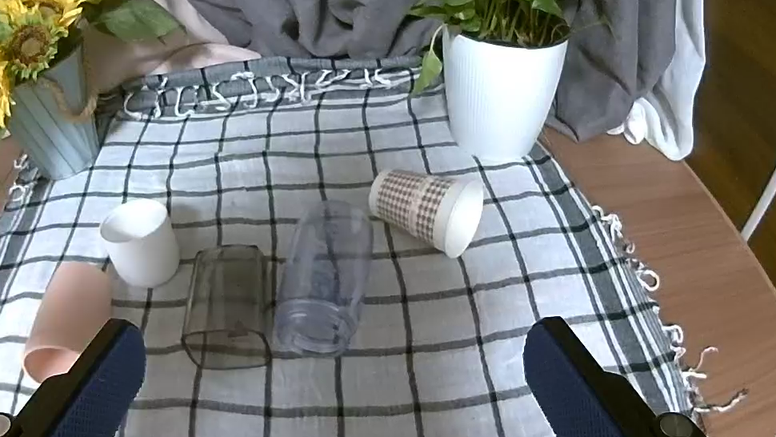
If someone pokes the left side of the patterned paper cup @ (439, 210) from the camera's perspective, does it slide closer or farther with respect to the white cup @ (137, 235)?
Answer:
Farther.
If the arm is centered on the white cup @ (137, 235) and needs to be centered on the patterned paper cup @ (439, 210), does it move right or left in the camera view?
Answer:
Right.
